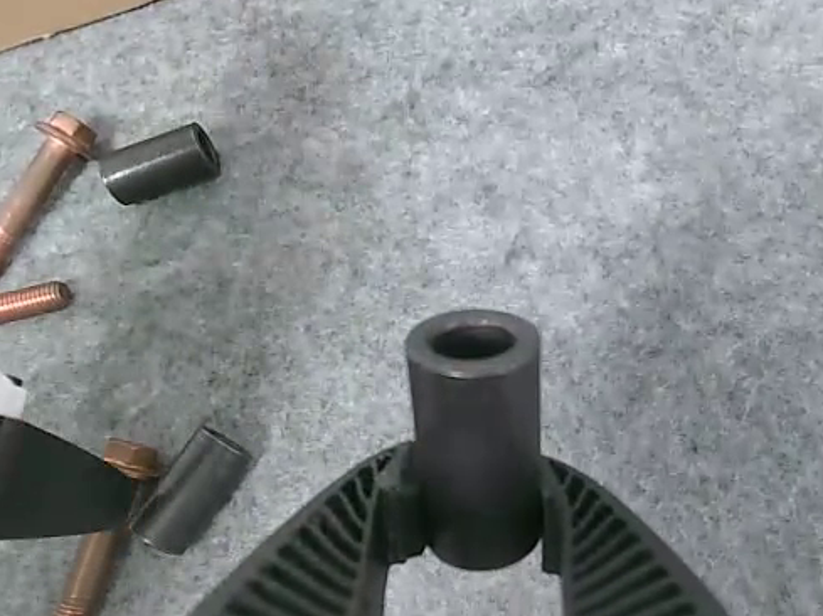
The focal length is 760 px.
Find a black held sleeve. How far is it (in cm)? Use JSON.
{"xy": [472, 399], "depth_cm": 10.5}
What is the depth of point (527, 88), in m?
0.27
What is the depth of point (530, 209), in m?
0.25
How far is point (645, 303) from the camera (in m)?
0.24
